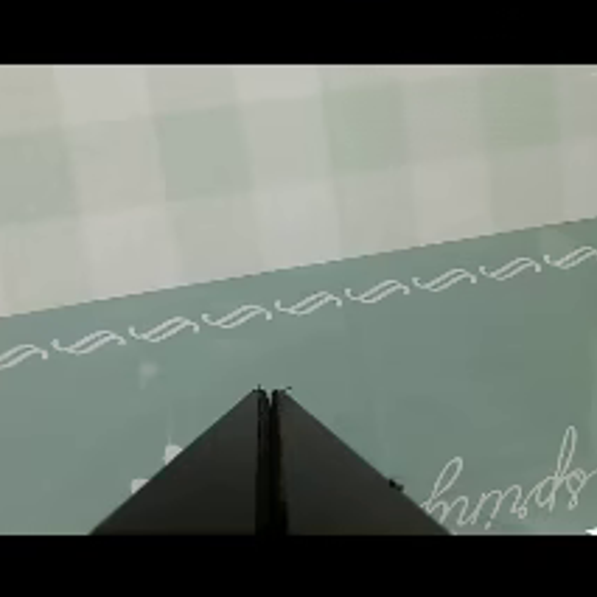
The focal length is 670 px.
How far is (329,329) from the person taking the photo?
32.2 centimetres

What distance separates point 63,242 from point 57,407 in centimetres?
7.5

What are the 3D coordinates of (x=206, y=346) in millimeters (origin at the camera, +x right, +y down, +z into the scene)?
(-43, 22, 312)

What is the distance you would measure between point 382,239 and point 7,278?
0.563 feet

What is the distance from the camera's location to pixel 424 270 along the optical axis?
0.327 metres

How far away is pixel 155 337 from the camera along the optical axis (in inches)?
12.10

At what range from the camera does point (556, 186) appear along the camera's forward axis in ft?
1.098

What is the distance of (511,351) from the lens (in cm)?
33.9

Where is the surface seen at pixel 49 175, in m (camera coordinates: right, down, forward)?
(-0.109, -0.054, 0.291)

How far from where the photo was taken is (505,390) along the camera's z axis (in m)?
0.341

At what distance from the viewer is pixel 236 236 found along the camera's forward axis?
30.9cm

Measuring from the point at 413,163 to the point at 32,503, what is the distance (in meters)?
0.237

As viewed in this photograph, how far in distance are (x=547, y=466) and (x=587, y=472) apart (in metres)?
0.022

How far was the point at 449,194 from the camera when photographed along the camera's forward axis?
32.5 cm

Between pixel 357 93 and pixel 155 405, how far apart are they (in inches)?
6.75

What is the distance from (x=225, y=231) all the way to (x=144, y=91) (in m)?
0.070

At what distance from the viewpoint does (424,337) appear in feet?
1.085

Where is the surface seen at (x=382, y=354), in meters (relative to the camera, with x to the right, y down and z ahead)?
(0.041, 0.027, 0.328)
